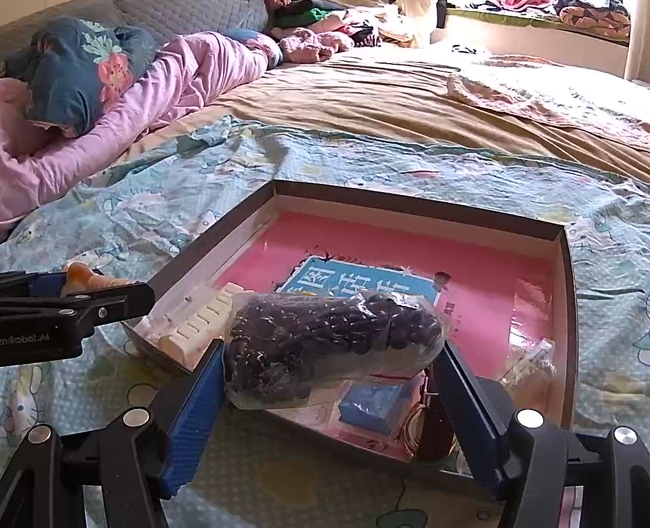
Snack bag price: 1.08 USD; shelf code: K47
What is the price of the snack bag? 1.08 USD
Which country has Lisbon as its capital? Portugal
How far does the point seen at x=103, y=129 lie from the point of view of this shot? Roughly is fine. Measured from the camera, the point seen at x=103, y=129 is 620 mm away.
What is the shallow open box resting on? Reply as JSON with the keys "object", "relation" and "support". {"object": "shallow open box", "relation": "on", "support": "bed with a light blue patterned cover"}
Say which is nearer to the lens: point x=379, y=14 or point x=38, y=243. Between point x=38, y=243 and point x=379, y=14, the nearer to the camera turns out to be point x=38, y=243.
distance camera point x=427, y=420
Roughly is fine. The distance between the lens and point x=427, y=420 is 132 mm.
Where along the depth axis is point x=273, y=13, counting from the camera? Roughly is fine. In camera coordinates, point x=273, y=13 has a depth of 1811 mm.
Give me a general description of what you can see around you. You are facing a bed spread with a light blue patterned cover and a tan sheet, with pink bedding and a dark floral pillow to the left and piled fabrics at the back. A shallow box with a pink base holds several small items, and your black and blue gripper has a clear bag of dark, round pieces between its jaws. Part of another black gripper is visible at the left edge.
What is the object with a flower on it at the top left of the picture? It is a dark teal pillow or cushion with a pinkish-red flower and pale leaves on it.
